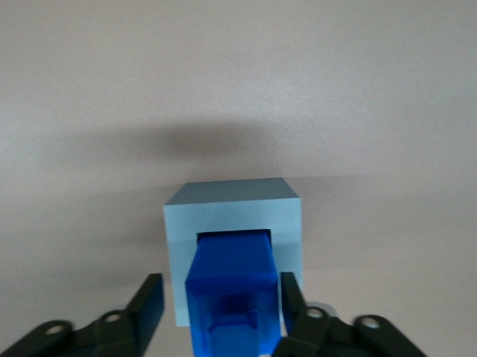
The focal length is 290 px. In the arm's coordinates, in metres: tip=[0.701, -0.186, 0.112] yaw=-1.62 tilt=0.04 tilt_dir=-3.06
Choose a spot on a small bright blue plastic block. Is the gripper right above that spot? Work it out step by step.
Small bright blue plastic block: at (232, 278)
Where the gripper would land: (223, 277)
Error right in the image ≈ 0.006 m
Error up in the image ≈ 0.005 m
Image right, in the arm's axes = (cos(yaw), sin(yaw)) = (cos(-1.62), sin(-1.62)) = (-0.049, -0.999)
Image up, in the arm's axes = (-sin(yaw), cos(yaw)) = (0.999, -0.049)
Move = error right * image right + error up * image up = 0.006 * (-0.049, -0.999) + 0.005 * (0.999, -0.049) = (0.005, -0.006) m
New position = tip + move = (0.701, -0.186) + (0.005, -0.006) = (0.706, -0.192) m
Distance to move = sqrt(0.005^2 + (-0.006)^2) = 0.008 m
Lined up (within 0.02 m)? 0.008 < 0.02, so yes
